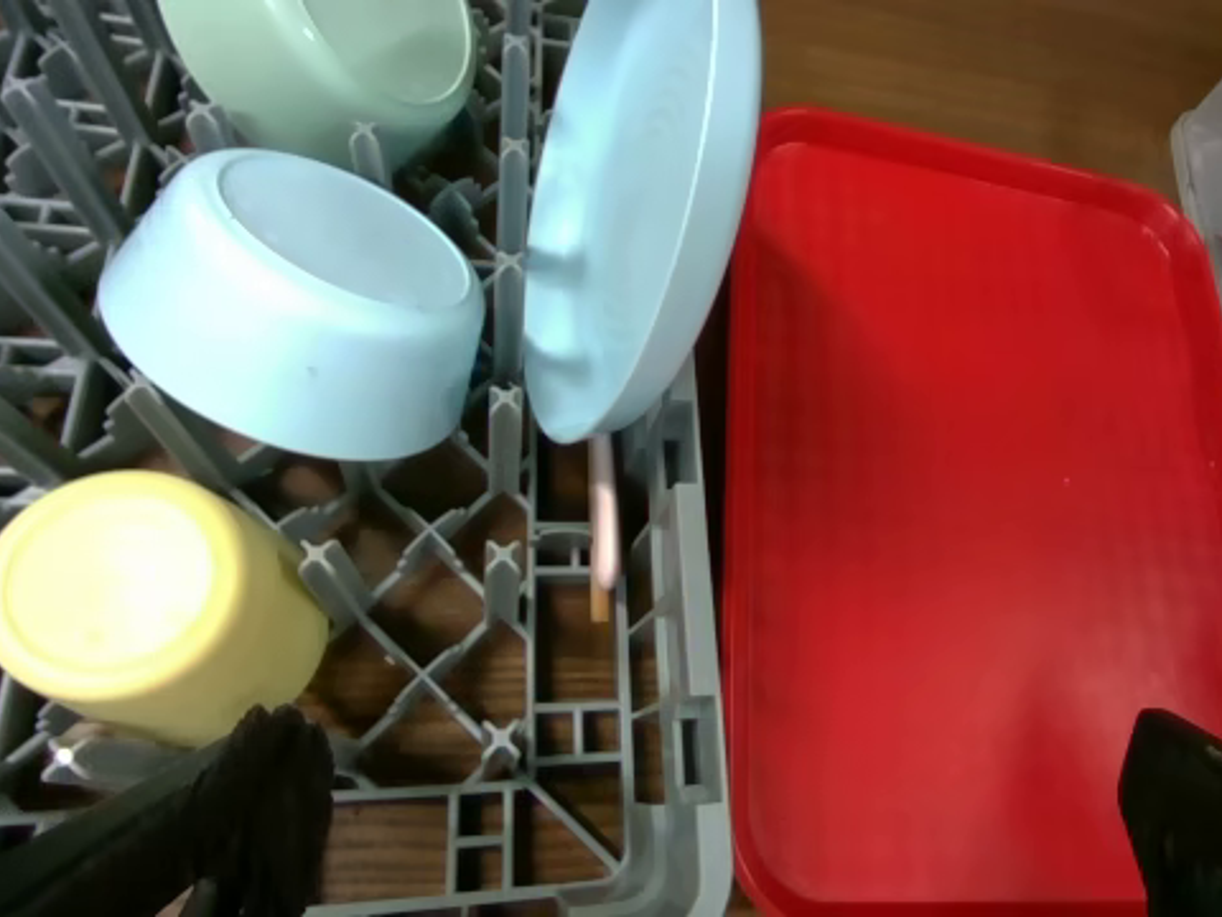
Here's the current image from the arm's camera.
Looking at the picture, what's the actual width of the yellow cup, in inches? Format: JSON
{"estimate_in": 2.3}
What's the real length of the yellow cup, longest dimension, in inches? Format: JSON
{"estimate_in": 3.7}
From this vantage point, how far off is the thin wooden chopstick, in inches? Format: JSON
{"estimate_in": 12.3}
